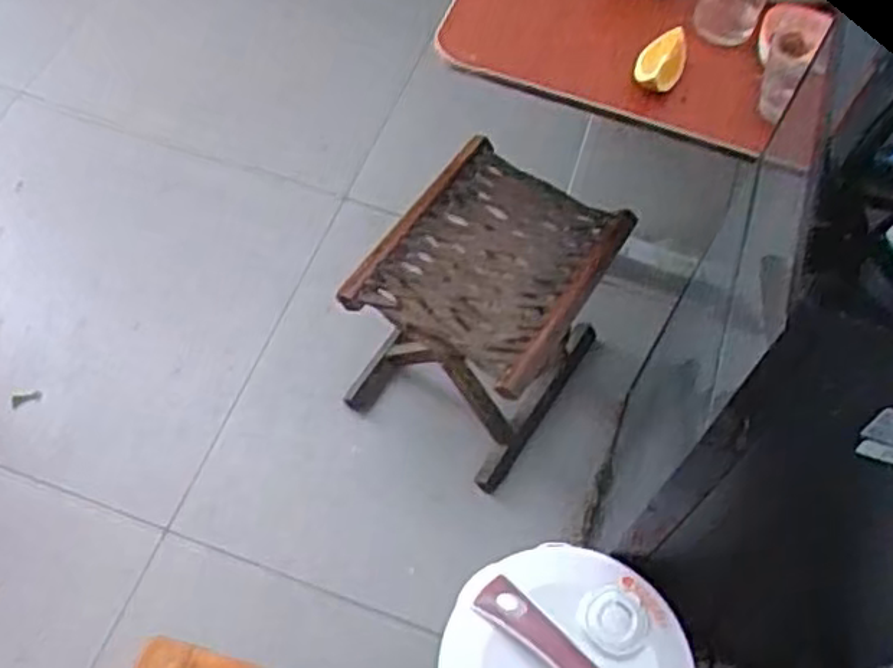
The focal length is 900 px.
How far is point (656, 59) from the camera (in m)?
0.984
